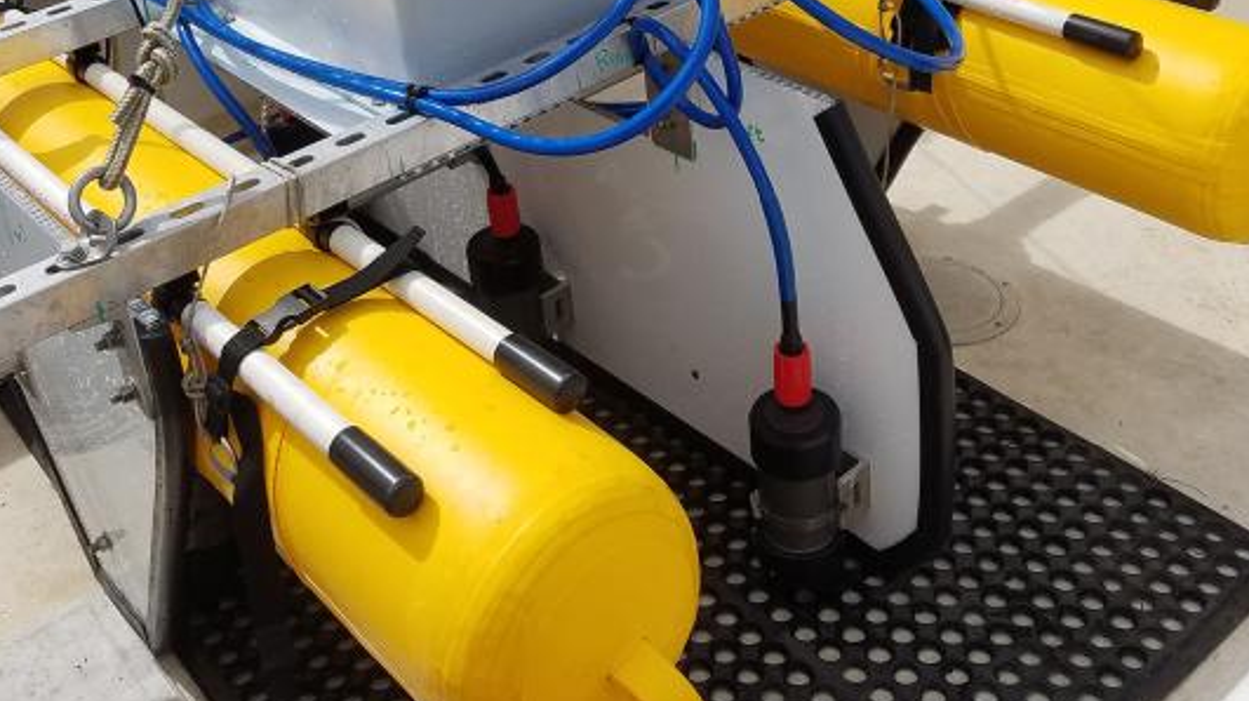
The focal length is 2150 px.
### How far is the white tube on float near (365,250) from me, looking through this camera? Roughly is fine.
1.7 m.

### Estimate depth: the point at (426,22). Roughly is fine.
1.7 m.

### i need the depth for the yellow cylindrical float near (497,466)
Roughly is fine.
1.4 m.

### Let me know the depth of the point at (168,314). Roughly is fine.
1.6 m.

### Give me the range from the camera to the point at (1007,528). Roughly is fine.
2.0 m.

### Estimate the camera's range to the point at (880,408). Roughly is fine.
1.9 m.

